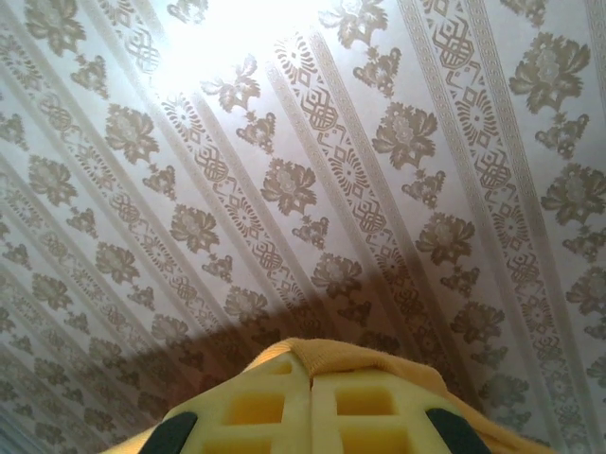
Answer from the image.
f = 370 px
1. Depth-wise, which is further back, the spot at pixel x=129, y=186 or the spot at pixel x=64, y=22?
spot at pixel x=129, y=186
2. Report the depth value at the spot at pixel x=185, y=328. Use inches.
22.1
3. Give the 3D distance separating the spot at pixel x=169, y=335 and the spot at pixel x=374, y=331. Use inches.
12.3
